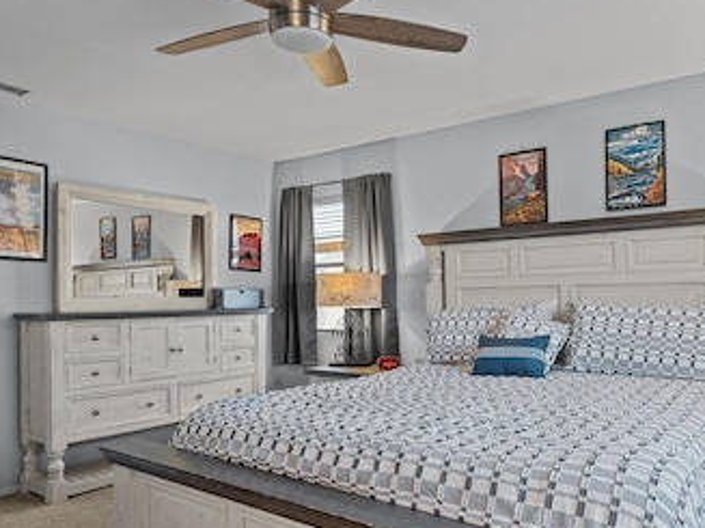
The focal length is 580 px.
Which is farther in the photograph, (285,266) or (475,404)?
(285,266)

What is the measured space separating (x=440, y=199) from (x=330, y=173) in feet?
3.91

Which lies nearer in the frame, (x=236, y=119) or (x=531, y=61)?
(x=531, y=61)

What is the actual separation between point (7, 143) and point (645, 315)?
13.1 ft

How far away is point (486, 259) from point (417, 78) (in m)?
1.27

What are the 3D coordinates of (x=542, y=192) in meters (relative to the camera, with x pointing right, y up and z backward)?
(1.31, 0.48, -3.78)

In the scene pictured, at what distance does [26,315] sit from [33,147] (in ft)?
3.58

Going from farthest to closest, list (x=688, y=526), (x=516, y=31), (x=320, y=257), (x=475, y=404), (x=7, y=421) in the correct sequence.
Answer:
(x=320, y=257) > (x=7, y=421) > (x=516, y=31) > (x=475, y=404) > (x=688, y=526)

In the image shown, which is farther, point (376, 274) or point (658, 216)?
point (376, 274)

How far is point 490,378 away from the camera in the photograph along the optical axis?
9.40 feet

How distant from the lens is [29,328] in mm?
3949

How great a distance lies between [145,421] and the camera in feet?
13.5

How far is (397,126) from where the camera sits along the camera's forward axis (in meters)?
4.37

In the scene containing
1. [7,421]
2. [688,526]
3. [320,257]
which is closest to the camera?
[688,526]

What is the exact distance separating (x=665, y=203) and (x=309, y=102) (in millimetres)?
2342

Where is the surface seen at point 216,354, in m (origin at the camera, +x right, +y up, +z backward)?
(-0.97, -0.69, -4.53)

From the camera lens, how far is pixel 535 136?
151 inches

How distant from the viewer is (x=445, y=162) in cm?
433

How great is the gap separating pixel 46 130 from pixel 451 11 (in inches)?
114

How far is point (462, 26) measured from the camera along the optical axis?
8.94ft

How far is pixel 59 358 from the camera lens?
12.4 feet

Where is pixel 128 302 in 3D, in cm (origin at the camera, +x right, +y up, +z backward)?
(-156, -30, -449)

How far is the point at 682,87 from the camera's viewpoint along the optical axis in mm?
3196
